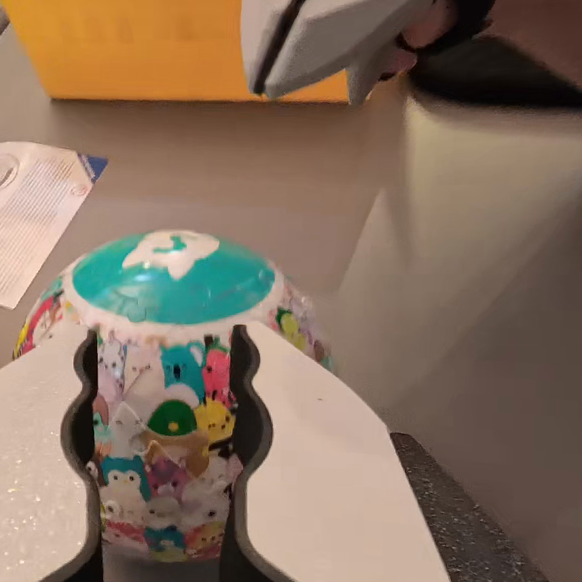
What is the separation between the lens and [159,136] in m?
0.43

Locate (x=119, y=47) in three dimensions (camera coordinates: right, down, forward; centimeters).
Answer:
(-13.3, -18.1, 42.1)

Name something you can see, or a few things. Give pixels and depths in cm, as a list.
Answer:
- puzzle ball (172, 279): 17.0 cm
- grey table (507, 350): 31.5 cm
- yellow bin (119, 39): 41.6 cm

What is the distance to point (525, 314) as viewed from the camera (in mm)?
329

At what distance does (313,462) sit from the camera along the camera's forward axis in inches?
3.43

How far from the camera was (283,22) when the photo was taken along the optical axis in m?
0.18

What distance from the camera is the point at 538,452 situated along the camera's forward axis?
279 mm

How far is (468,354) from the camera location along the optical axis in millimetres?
312

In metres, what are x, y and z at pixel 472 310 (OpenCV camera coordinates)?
(0.094, 0.014, 0.331)

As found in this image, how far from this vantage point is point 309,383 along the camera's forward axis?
107 mm

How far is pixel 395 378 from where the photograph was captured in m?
0.30
